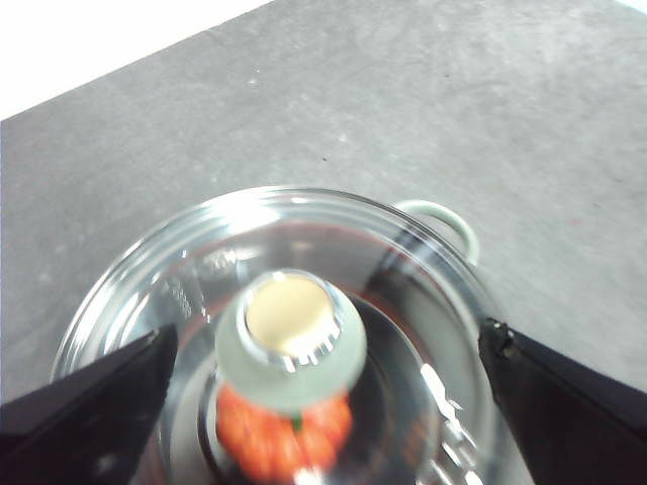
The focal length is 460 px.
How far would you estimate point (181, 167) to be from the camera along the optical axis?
1.647 feet

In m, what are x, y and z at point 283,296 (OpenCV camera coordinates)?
(-0.021, 0.024, 0.208)

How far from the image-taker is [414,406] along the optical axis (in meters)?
0.319

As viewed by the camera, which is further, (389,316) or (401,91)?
(401,91)

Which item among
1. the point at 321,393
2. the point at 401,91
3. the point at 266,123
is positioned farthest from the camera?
the point at 401,91

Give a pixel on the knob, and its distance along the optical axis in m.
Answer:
(290, 340), 0.197 m

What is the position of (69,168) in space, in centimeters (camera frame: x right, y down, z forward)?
(-28.3, -8.1, 50.0)

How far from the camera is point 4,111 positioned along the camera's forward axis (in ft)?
1.750

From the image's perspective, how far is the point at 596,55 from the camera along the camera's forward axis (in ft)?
2.122

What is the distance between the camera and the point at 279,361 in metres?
0.196

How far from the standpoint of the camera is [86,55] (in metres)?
0.564

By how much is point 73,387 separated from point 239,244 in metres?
0.211

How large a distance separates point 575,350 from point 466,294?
18.5cm

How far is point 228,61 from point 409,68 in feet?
0.792

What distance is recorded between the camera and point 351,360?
220 millimetres

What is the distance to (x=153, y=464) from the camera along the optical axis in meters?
0.284

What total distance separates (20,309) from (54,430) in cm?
40.1

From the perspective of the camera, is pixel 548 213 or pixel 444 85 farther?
pixel 444 85
